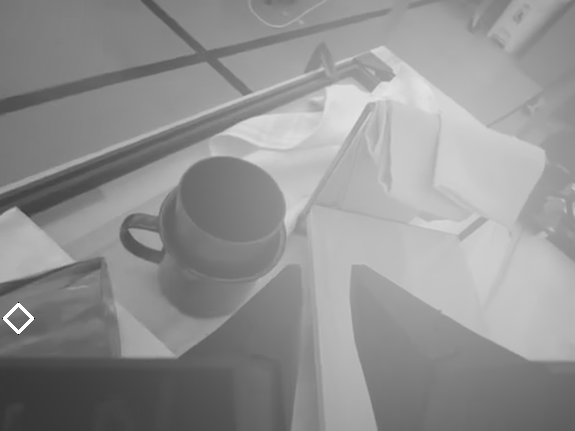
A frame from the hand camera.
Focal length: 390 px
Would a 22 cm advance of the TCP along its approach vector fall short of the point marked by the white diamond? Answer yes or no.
no
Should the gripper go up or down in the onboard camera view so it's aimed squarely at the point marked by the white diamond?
down
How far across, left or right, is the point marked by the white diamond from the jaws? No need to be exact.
left 18 cm
